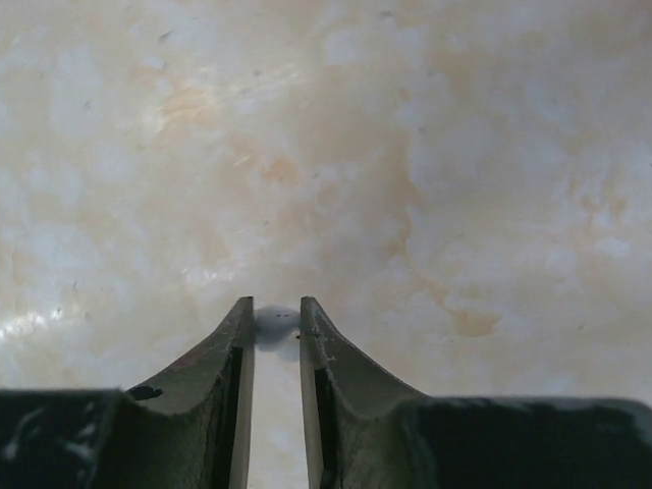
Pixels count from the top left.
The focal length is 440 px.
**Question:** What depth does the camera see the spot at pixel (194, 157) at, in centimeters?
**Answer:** 18.9 centimeters

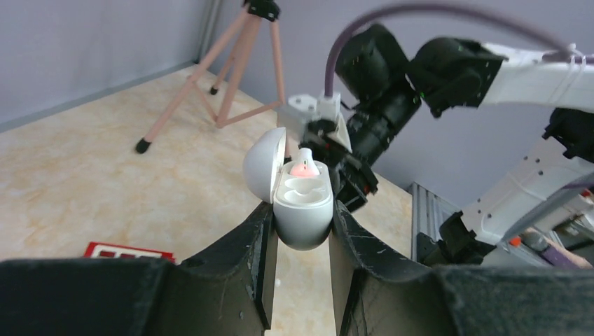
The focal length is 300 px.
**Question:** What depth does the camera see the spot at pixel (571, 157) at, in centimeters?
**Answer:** 41.0 centimeters

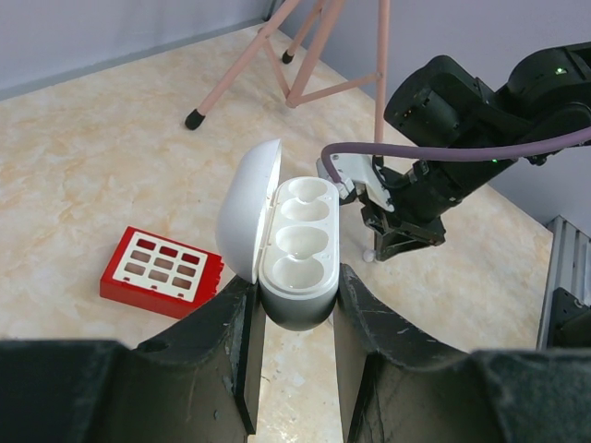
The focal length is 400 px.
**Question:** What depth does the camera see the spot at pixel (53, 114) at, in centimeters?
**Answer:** 47.7 centimeters

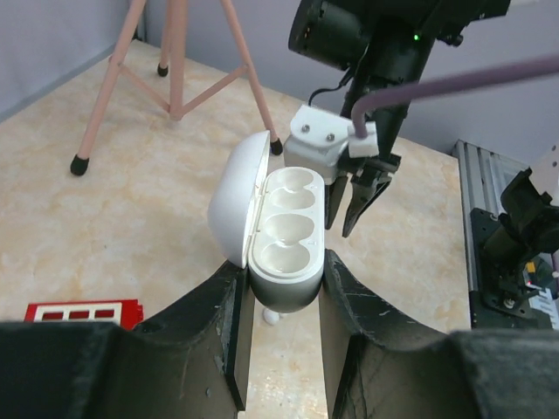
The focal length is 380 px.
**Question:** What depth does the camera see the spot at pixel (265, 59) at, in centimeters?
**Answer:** 78.8 centimeters

